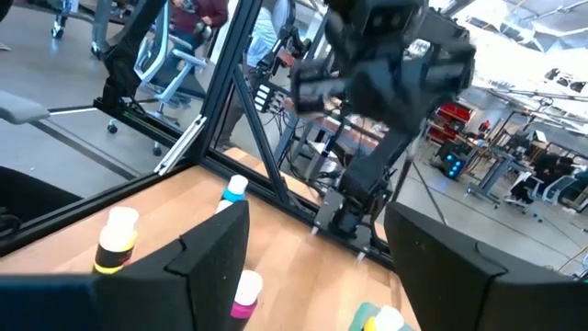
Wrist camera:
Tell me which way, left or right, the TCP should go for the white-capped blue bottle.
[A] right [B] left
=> B
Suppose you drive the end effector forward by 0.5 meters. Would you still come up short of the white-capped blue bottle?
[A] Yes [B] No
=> B
